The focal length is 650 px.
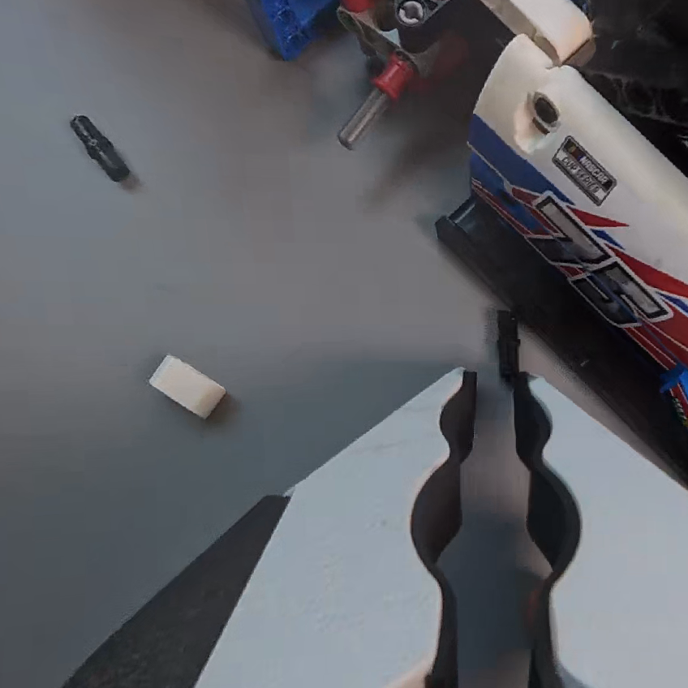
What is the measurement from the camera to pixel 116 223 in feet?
0.594

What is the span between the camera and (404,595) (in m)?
0.076

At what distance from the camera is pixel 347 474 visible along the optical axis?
0.332 ft

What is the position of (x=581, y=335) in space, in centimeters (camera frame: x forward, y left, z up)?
(14.5, -5.6, 0.2)

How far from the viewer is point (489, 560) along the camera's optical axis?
0.144 metres

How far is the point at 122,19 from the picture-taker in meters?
0.193

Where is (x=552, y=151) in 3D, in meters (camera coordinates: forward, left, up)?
(0.120, -0.039, 0.034)

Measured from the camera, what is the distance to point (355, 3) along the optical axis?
157mm

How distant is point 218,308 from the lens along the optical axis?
0.561ft

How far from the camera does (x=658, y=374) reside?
14.0cm

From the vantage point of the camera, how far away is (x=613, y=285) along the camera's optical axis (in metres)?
0.125
